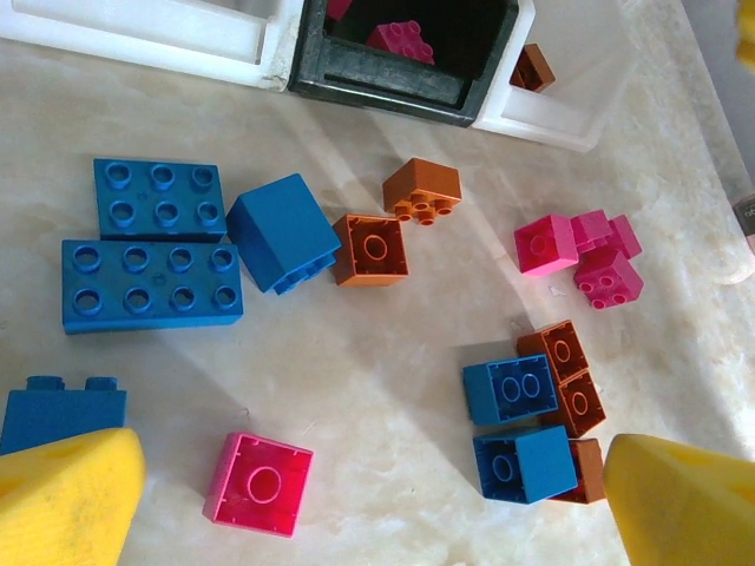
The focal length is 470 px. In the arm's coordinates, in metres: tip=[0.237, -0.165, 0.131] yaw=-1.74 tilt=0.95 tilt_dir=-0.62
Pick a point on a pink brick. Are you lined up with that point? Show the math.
Pink brick: pixel (261, 484)
Where the gripper would land if it went straight down: (232, 457)
Error right in the picture ≈ 0.012 m
Error up in the picture ≈ -0.010 m
Picture right, in the arm's axes = (cos(yaw), sin(yaw)) = (cos(-1.74), sin(-1.74)) = (-0.168, -0.986)
Picture up, in the arm's axes = (-sin(yaw), cos(yaw)) = (0.986, -0.168)
Move = error right × picture right + error up × picture up = 0.012 × (-0.168, -0.986) + (-0.010) × (0.986, -0.168) = (-0.012, -0.010) m
Target = tip + move = (0.237, -0.165) + (-0.012, -0.010) = (0.225, -0.175) m
Length of the move = √((-0.012)² + (-0.010)²) = 0.016 m
Lined up (within 0.02 m)? 0.016 < 0.02, so yes
